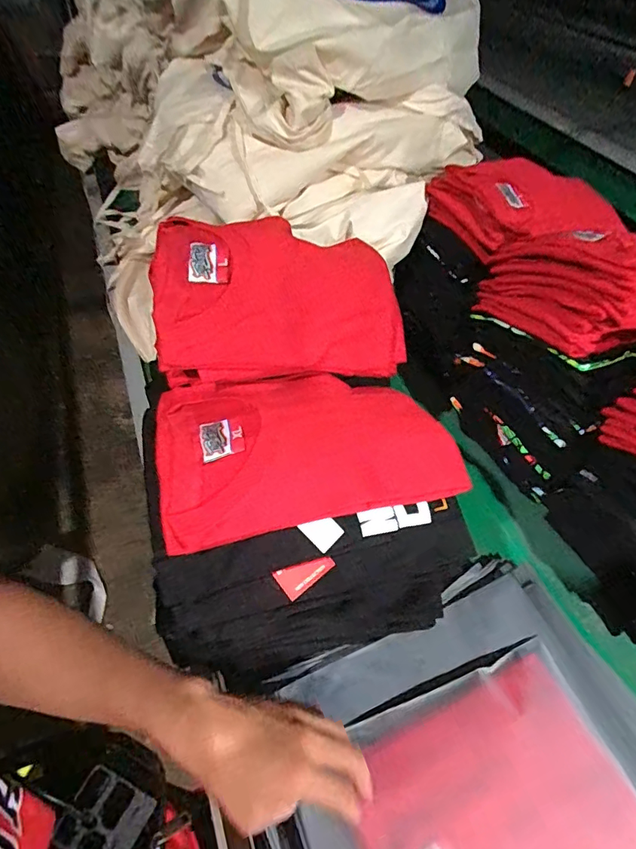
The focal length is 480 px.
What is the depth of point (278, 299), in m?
0.495
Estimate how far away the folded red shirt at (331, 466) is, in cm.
46.6
